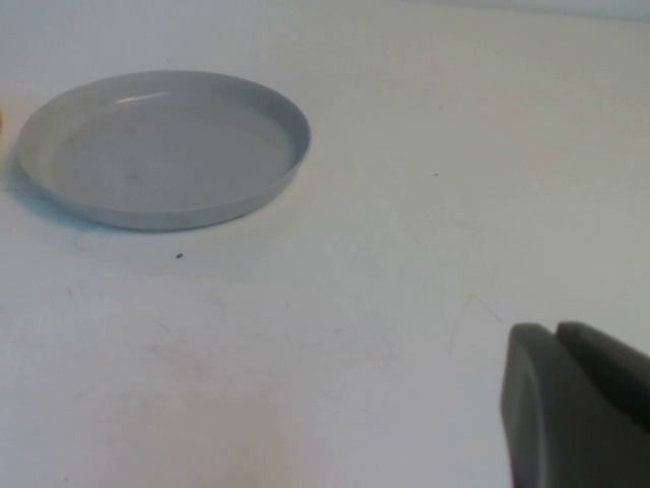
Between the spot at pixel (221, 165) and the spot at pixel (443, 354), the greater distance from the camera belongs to the spot at pixel (221, 165).
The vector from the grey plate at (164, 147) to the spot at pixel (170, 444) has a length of 24 centimetres.
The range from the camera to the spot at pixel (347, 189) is 43 centimetres.
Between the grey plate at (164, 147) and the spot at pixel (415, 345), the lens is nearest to the spot at pixel (415, 345).
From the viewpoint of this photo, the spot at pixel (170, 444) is 26 centimetres away.
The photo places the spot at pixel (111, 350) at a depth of 30 centimetres.
